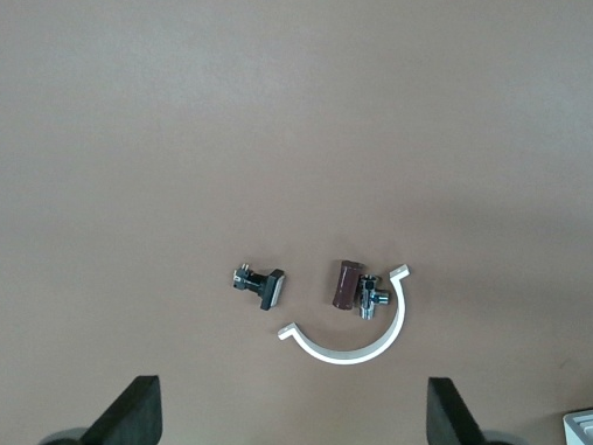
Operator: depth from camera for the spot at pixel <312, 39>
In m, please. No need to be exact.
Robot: 0.56
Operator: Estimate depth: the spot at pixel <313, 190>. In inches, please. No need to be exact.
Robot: 23
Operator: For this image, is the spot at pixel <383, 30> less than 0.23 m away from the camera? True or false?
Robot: false
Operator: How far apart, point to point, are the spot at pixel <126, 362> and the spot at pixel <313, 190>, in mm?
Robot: 372
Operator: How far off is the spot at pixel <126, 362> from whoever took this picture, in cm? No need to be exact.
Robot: 67
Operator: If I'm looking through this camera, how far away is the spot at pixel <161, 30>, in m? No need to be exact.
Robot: 0.57
